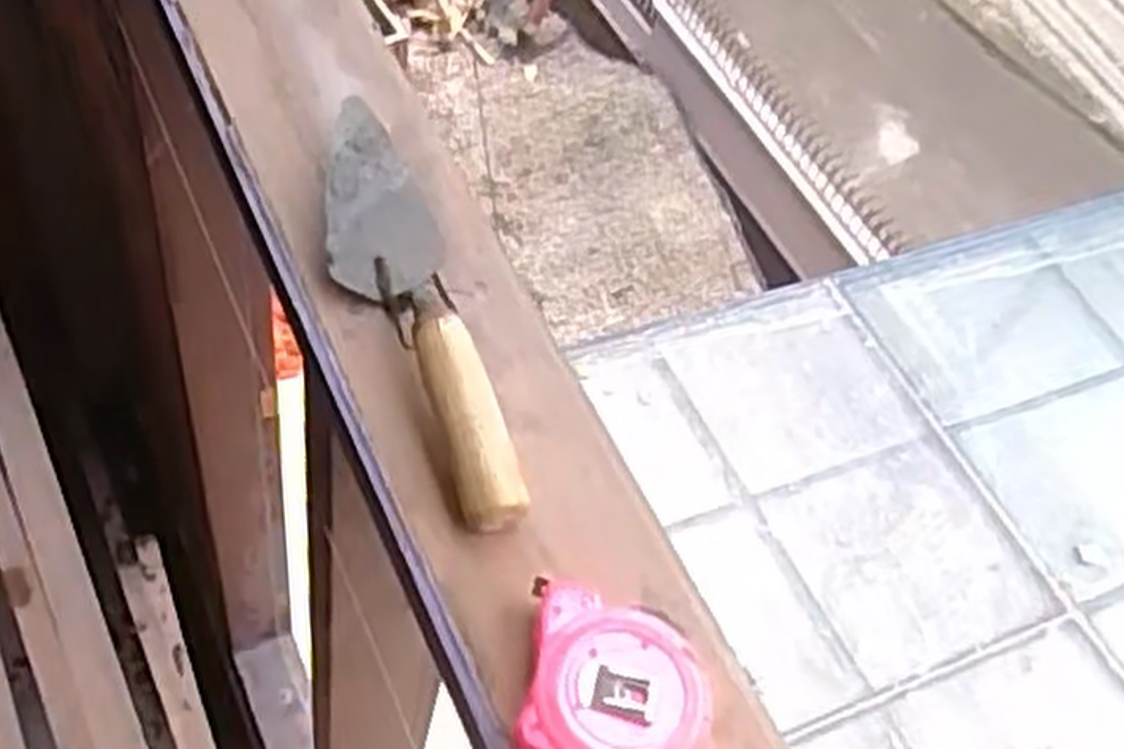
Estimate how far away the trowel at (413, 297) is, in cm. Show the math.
Edges: (342, 100), (490, 532)
Real size: about 25.2 cm
Apparent size = sqrt((490 - 342)^2 + (532 - 100)^2) = 457 px
Focal length: about 1230 px
Depth = focal length * real size / apparent size = 1230 * 25.2 / 457 = 67.8 cm
